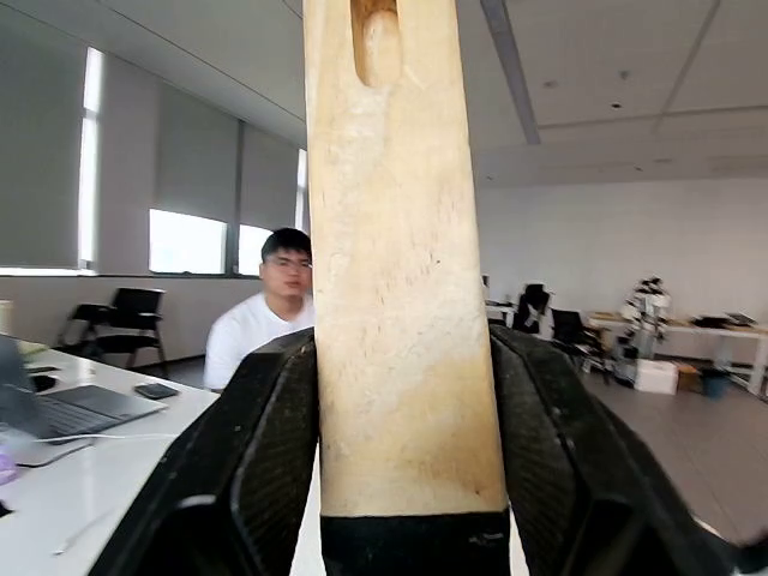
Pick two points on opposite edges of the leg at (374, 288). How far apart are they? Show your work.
Actual size ≈ 3.6 cm
Endpoints: (314, 291), (480, 285)
Size in the image = √((480 - 314)² + (291 - 285)²) = 166 px
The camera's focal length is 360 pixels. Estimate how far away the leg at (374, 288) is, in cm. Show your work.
Distance = focal length × actual size / size in the image = 360 × 3.6 / 166 = 7.8 cm
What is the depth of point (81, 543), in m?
0.487
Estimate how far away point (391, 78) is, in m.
0.083
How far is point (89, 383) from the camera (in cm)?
105.1
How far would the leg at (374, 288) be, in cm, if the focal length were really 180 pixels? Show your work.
Distance = focal length × actual size / size in the image = 180 × 3.6 / 166 = 3.9 cm
